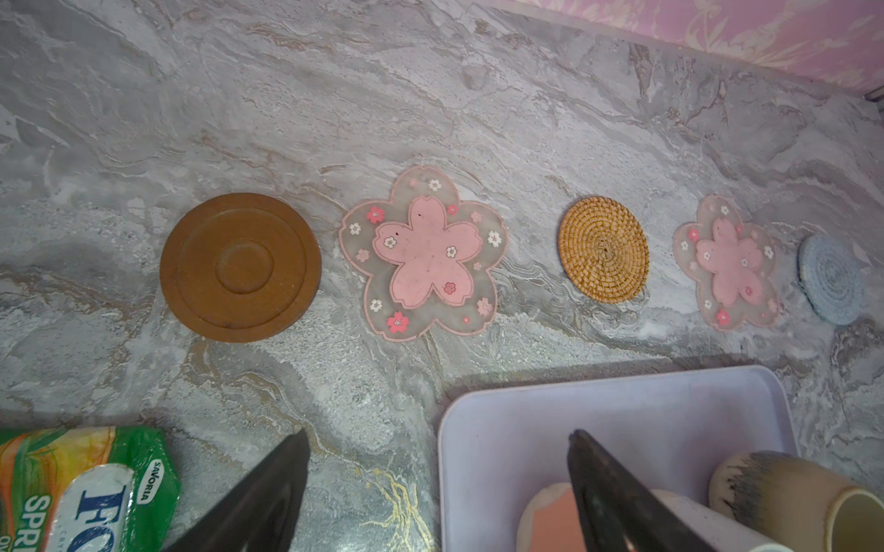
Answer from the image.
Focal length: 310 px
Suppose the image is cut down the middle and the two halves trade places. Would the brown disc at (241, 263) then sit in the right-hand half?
yes
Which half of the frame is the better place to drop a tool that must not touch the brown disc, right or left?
right
